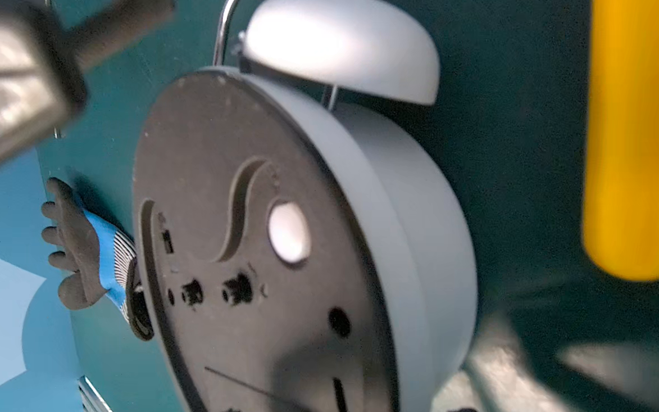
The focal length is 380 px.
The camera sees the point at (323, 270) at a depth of 7.8 centimeters.
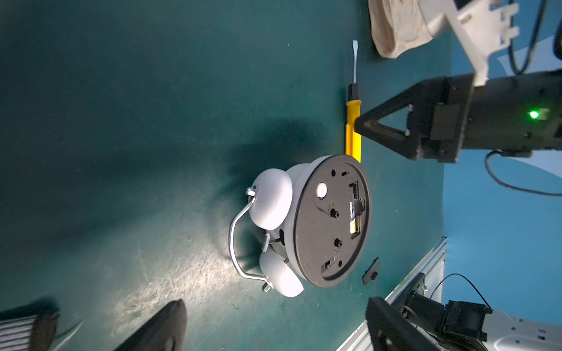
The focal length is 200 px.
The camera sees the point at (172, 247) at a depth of 14.8 centimeters.
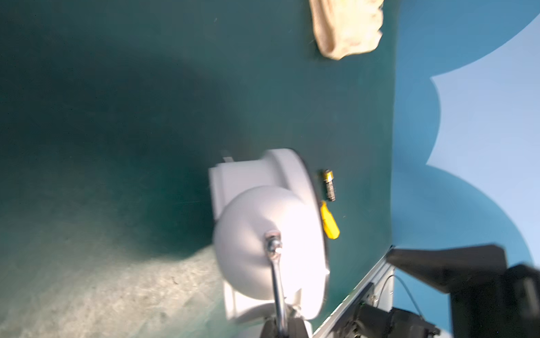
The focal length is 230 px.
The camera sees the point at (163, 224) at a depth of 18.3 centimeters.
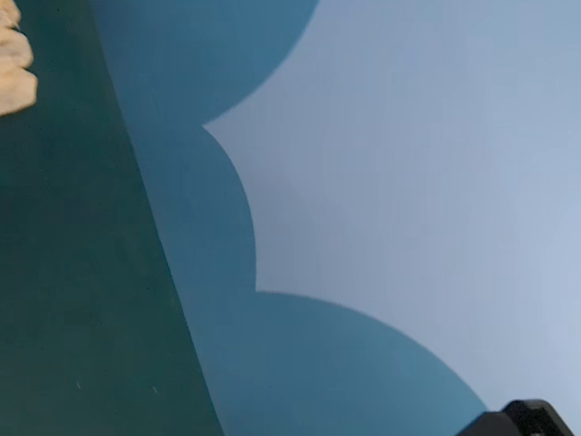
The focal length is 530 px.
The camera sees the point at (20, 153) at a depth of 43.3 centimeters.
